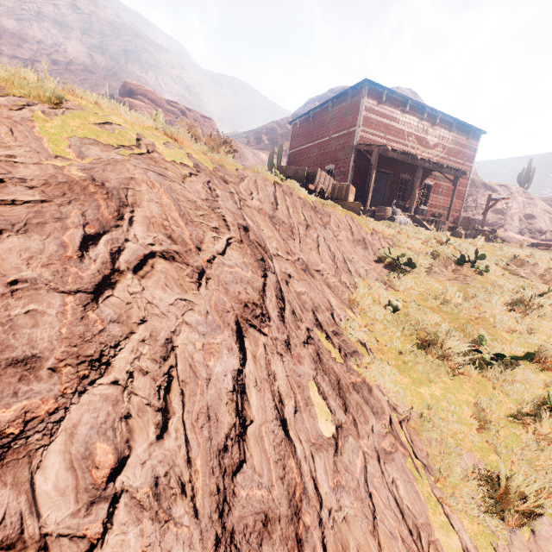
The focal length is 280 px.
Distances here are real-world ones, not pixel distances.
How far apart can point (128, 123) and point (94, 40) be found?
328 ft

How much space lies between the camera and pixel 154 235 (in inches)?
81.3

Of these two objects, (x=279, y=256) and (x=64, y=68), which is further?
(x=64, y=68)

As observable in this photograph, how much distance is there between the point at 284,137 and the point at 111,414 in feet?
203

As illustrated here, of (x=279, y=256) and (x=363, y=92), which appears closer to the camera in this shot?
(x=279, y=256)

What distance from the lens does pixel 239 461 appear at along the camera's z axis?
1458 millimetres

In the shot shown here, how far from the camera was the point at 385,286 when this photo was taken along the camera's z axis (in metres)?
6.13

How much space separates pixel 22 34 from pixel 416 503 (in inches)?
3989

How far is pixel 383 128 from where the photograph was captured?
1501cm

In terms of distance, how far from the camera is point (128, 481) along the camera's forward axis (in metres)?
1.09

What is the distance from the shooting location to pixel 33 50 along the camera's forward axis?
204 ft

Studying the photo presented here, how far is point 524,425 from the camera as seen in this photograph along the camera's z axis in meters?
3.11

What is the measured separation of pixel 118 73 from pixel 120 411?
8896 centimetres

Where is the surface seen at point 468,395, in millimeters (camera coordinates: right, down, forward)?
(2385, 1478, 3414)

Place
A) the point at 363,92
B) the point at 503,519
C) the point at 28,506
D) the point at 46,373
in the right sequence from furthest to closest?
the point at 363,92 > the point at 503,519 > the point at 46,373 > the point at 28,506

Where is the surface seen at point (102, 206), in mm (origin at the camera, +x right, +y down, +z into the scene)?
(-1214, -485, 1928)

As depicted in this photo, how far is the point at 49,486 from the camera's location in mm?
965

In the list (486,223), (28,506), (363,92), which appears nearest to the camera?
(28,506)

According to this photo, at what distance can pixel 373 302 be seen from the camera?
5289 millimetres

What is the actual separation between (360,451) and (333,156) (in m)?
16.5

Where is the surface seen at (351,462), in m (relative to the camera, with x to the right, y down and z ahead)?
(0.58, 1.43, 2.12)

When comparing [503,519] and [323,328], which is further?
[323,328]

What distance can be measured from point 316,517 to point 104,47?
335 feet
